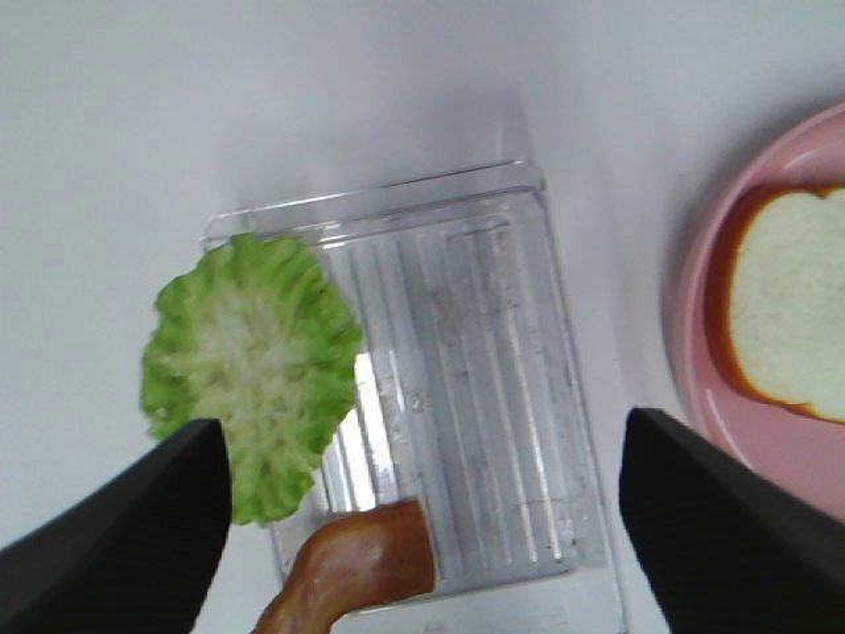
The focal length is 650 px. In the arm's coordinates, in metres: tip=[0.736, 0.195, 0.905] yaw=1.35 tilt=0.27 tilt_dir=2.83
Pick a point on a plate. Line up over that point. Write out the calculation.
Plate: pixel (796, 449)
Spot straight below the gripper: (401, 322)
Gap right in the picture ≈ 0.180 m
Gap up in the picture ≈ -0.054 m
Picture right, in the arm's axes = (cos(yaw), sin(yaw)) = (cos(1.35), sin(1.35)) = (0.219, 0.976)
Picture up, in the arm's axes = (-sin(yaw), cos(yaw)) = (-0.976, 0.219)
Move = gap right · picture right + gap up · picture up = 0.180 · (0.219, 0.976) + (-0.054) · (-0.976, 0.219) = (0.092, 0.164) m
Target = tip + move = (0.736, 0.195) + (0.092, 0.164) = (0.828, 0.359) m
Length of the move = √(0.092² + 0.164²) = 0.188 m
Already lined up (within 0.02 m)? 0.188 ≥ 0.02, so no
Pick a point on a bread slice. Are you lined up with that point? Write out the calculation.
Bread slice: pixel (775, 278)
Spot straight below the gripper: (401, 322)
Gap right in the picture ≈ 0.154 m
Gap up in the picture ≈ 0.025 m
Picture right, in the arm's axes = (cos(yaw), sin(yaw)) = (cos(1.35), sin(1.35)) = (0.219, 0.976)
Picture up, in the arm's axes = (-sin(yaw), cos(yaw)) = (-0.976, 0.219)
Move = gap right · picture right + gap up · picture up = 0.154 · (0.219, 0.976) + 0.025 · (-0.976, 0.219) = (0.009, 0.156) m
Target = tip + move = (0.736, 0.195) + (0.009, 0.156) = (0.745, 0.351) m
Length of the move = √(0.009² + 0.156²) = 0.156 m
Lined up (within 0.02 m)? 0.156 ≥ 0.02, so no
